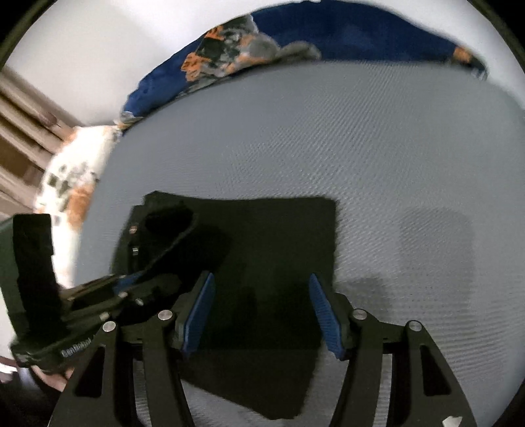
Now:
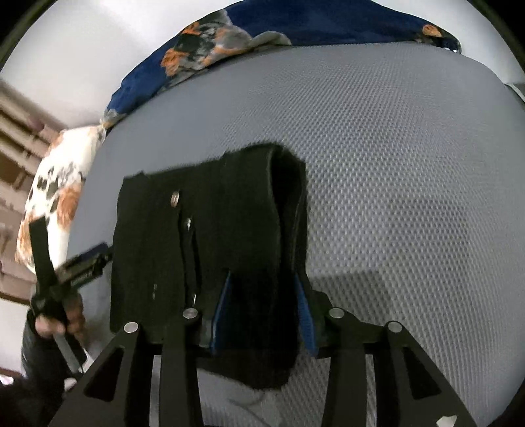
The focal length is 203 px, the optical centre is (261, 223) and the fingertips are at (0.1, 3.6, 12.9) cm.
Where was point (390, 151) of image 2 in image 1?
[406, 168]
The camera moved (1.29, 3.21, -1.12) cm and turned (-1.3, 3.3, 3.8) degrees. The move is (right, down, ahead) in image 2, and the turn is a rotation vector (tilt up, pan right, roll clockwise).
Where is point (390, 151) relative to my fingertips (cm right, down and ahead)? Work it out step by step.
In image 1: (406, 168)
Lens distortion: too large to triangulate
Depth by eye: about 16.2 cm
Right of the camera: about 12.7 cm
Down from the camera: about -7.0 cm
From the fingertips = (right, down, depth) - fingertips = (12.7, -7.0, 16.2) - (0.1, 3.6, 12.9) = (12.6, -10.6, 3.3) cm
If I closed now, would that point be between the fingertips? no
